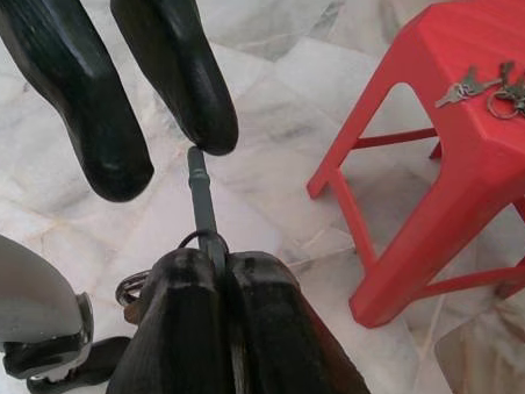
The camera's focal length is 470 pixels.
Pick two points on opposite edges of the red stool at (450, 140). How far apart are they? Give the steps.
Actual size: about 44.4 cm
Edges: (432, 6), (471, 286)
Apparent size = sqrt((471 - 432)^2 + (286 - 6)^2) = 283 px
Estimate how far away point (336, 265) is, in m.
0.919
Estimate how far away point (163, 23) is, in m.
0.116
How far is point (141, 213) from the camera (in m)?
0.970
